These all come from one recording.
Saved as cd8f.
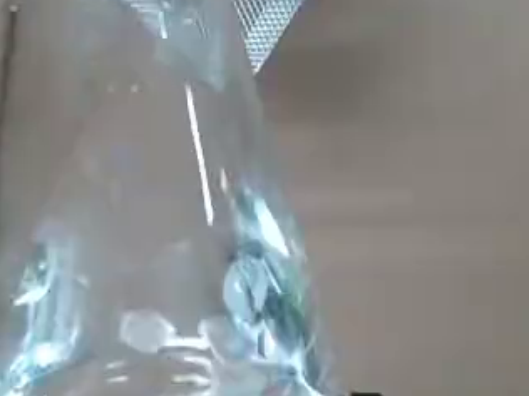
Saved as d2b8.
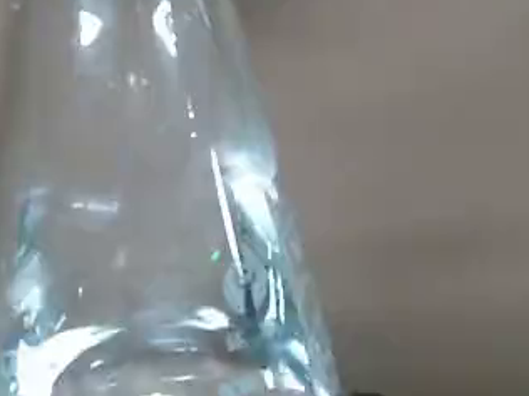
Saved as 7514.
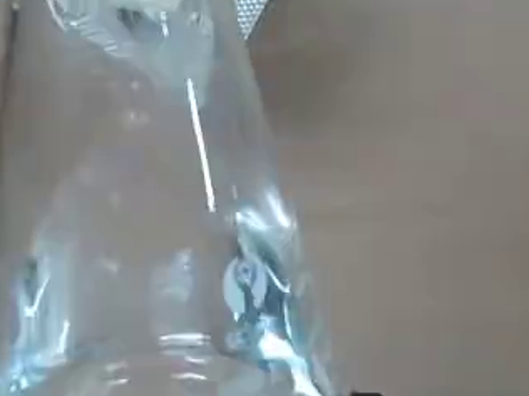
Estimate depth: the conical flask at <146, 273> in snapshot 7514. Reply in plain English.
Maybe 23 cm.
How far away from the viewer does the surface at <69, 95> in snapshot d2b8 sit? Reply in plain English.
Depth: 29 cm.
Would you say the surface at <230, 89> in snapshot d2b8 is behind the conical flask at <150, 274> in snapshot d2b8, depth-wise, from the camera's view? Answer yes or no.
Yes
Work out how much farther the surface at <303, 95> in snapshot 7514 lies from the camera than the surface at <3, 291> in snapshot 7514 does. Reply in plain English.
That's about 19 cm.
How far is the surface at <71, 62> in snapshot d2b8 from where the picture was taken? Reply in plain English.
It's 28 cm away.
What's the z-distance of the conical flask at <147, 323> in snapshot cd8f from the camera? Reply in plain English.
22 cm.
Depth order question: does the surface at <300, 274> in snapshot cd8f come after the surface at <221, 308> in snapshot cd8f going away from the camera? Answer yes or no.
Yes
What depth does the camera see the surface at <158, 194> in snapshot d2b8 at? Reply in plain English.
About 28 cm.
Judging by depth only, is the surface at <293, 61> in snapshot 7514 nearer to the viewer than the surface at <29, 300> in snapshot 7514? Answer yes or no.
No
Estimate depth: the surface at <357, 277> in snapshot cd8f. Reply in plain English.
Somewhere near 42 cm.
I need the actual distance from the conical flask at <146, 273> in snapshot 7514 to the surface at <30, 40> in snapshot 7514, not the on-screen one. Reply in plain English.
approx 12 cm
